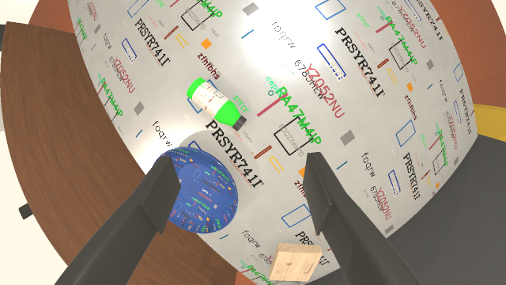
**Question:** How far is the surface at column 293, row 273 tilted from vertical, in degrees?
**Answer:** 90

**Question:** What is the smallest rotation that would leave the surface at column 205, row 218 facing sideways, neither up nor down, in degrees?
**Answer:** 53

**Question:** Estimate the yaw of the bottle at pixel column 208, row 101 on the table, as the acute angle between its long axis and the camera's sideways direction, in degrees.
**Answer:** 39

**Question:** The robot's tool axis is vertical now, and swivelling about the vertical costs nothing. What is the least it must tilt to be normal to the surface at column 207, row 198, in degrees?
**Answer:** 0

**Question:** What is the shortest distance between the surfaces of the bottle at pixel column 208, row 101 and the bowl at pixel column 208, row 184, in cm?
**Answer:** 6.2

